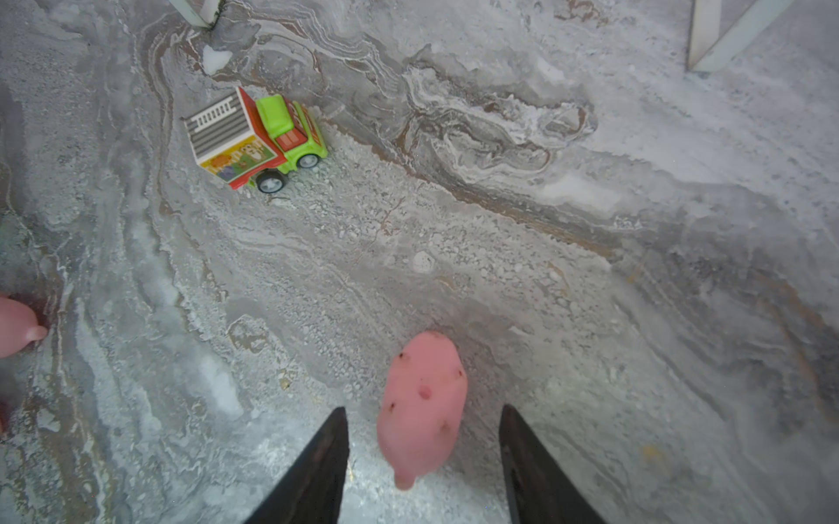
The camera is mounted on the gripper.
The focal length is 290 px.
How far the fingers are from the toy pig at (x=421, y=413) (centimeters)?
0.3cm
